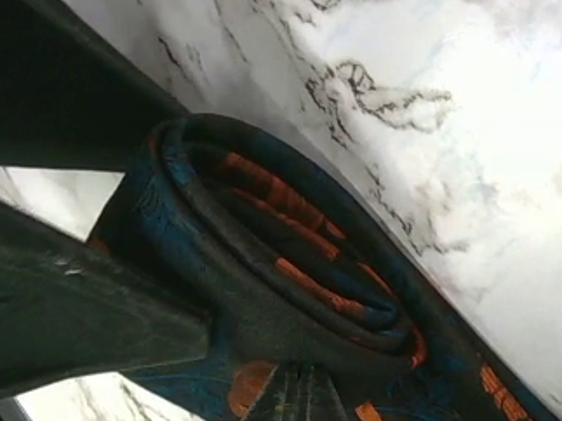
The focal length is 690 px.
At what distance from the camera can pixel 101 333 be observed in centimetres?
12.8

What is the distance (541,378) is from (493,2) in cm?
7.8

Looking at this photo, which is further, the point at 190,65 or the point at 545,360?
the point at 190,65

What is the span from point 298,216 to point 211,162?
0.023 m

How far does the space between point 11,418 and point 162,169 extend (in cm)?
20.6

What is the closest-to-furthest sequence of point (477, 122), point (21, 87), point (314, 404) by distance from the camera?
point (314, 404), point (477, 122), point (21, 87)

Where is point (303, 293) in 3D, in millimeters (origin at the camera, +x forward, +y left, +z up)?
(136, -5, -17)

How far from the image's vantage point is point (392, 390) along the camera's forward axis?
15.3 centimetres

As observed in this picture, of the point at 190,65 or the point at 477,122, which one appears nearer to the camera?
the point at 477,122

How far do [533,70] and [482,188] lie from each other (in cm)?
2.5

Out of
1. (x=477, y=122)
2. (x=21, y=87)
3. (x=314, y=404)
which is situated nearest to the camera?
(x=314, y=404)

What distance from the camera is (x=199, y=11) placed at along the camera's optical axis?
0.572 feet

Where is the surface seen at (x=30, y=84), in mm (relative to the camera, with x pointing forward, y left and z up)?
(160, 56, 28)

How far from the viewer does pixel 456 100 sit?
0.461 feet

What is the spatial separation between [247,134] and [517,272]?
0.213ft

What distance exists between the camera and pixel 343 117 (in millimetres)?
157

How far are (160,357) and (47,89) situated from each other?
0.068 m

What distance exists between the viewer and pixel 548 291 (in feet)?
0.450

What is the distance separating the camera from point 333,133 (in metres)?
0.160

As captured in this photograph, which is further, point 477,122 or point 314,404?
point 477,122

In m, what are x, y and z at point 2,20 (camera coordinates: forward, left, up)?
(0.150, 0.057, 0.039)

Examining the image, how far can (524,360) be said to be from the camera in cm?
14.4

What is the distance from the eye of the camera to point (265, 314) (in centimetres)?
13.5
